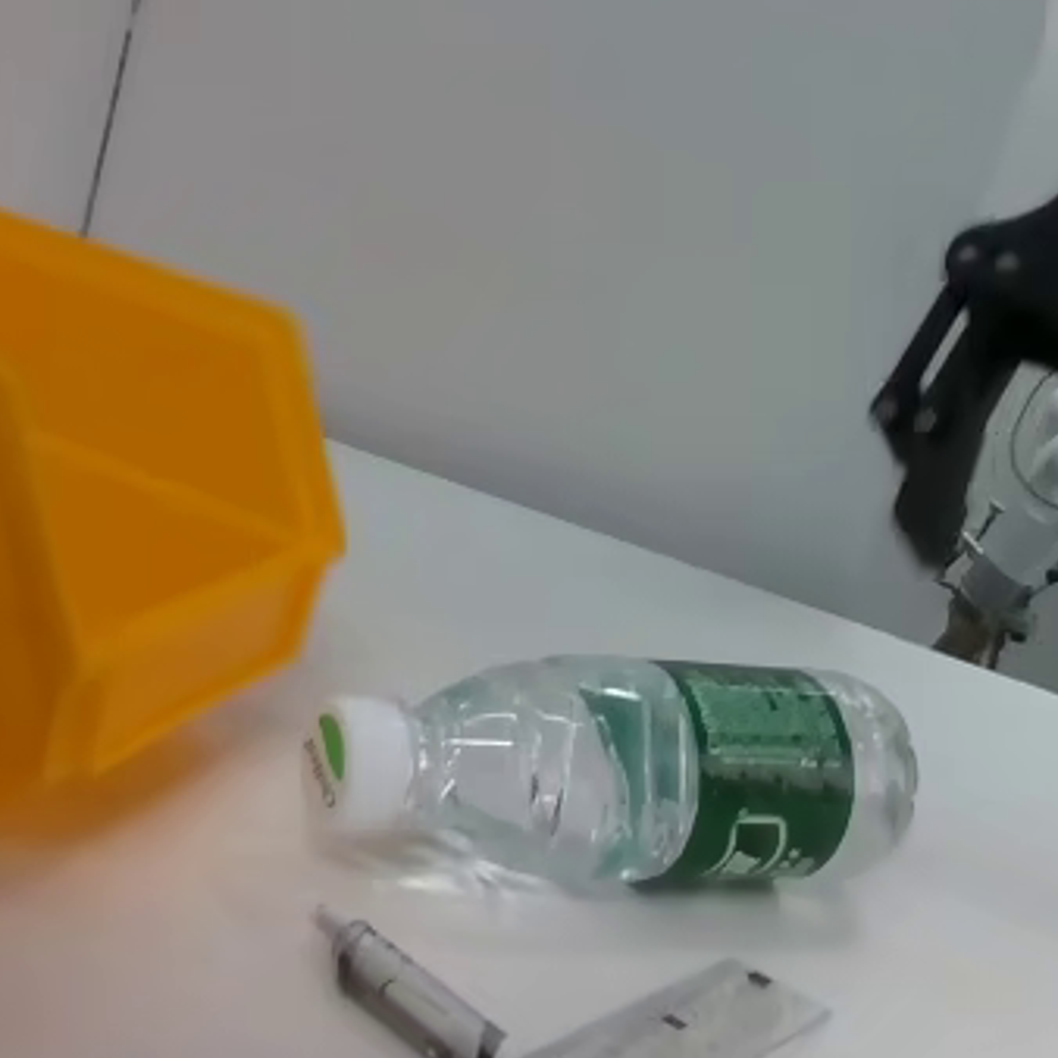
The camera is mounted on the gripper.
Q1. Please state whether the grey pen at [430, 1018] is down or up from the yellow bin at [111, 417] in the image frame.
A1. Down.

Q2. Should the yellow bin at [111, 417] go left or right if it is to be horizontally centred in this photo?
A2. Right.

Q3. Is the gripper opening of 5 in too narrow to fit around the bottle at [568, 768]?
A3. No.

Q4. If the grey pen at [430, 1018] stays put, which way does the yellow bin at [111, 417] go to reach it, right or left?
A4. Right.

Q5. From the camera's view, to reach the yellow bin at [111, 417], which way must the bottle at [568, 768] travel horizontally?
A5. Left.

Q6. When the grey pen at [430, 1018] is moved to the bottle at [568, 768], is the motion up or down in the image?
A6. Up.

